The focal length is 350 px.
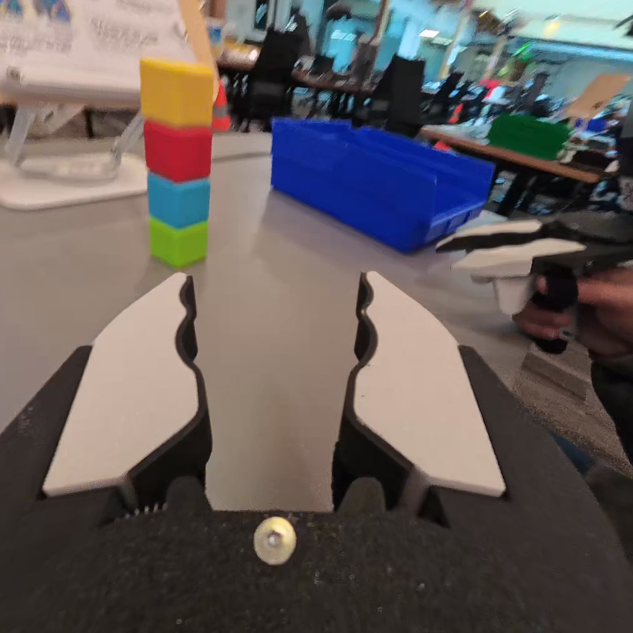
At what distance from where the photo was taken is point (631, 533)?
316mm

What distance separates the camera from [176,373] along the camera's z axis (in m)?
0.08

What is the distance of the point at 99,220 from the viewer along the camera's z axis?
36.8 cm

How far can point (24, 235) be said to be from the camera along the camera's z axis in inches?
12.33

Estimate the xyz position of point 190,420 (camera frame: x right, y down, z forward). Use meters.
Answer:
(-0.026, 0.021, 0.069)

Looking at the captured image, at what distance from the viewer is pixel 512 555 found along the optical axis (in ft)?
0.18

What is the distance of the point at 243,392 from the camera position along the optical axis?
0.767ft

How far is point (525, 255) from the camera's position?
0.29 m

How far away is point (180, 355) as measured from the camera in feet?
0.28

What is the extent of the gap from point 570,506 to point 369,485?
33 millimetres

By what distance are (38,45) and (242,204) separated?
0.27 m

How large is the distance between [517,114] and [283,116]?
7.261 ft

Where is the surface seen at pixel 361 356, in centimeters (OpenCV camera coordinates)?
(1.3, 1.2, 11.2)

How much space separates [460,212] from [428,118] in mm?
4689

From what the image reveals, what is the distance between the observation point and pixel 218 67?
2617 millimetres

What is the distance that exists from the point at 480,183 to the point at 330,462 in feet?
1.69

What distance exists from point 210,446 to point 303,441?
148 millimetres

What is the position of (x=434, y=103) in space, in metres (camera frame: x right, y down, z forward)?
(1.397, -2.612, 4.295)
